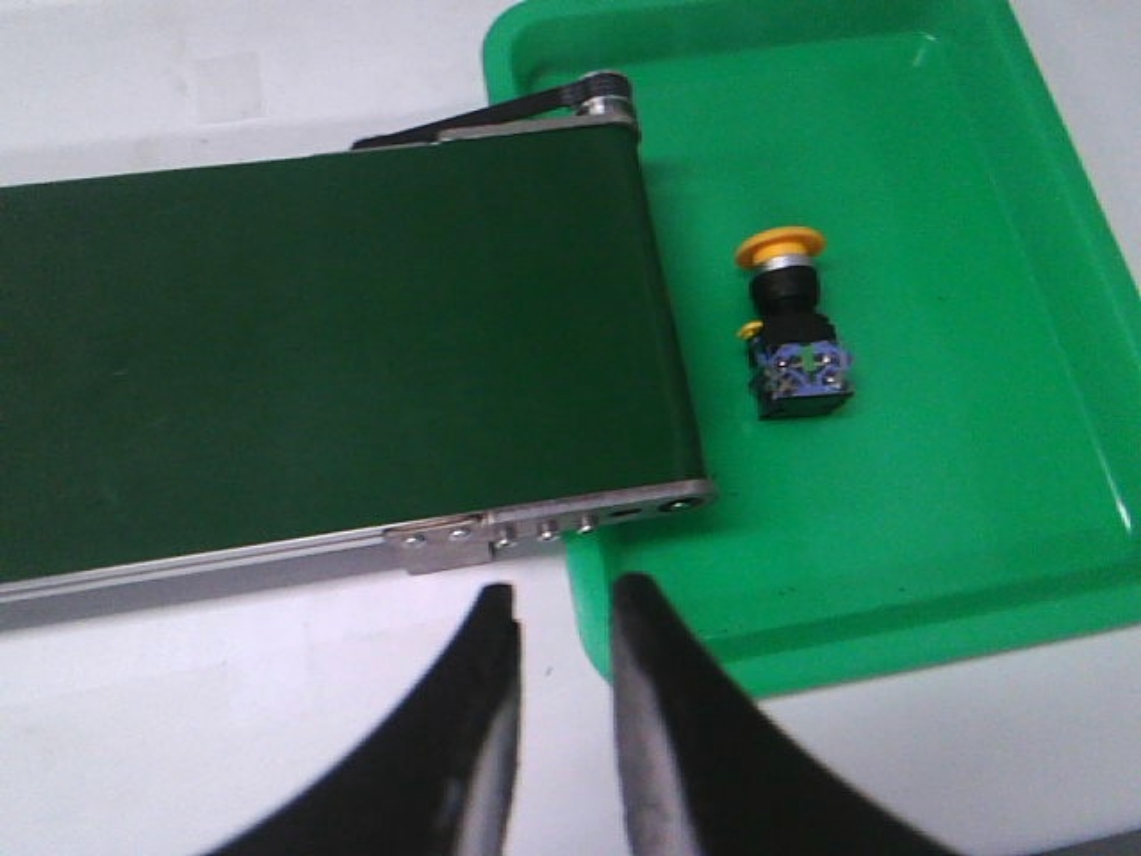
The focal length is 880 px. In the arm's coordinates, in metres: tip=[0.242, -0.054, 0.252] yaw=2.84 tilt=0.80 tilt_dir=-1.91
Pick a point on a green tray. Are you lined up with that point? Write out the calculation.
Green tray: at (936, 521)
Spot straight below the gripper: (569, 759)
Error right in the picture ≈ 0.155 m
Error up in the picture ≈ 0.089 m
Picture right, in the arm's axes = (cos(yaw), sin(yaw)) = (cos(2.84), sin(2.84)) = (-0.955, 0.297)
Picture up, in the arm's axes = (-sin(yaw), cos(yaw)) = (-0.297, -0.955)
Move = error right × picture right + error up × picture up = 0.155 × (-0.955, 0.297) + 0.089 × (-0.297, -0.955) = (-0.174, -0.039) m
Goal = tip + move = (0.242, -0.054) + (-0.174, -0.039) = (0.068, -0.093) m
Length of the move = √((-0.174)² + (-0.039)²) = 0.178 m
Lined up (within 0.02 m)? 0.178 ≥ 0.02, so no
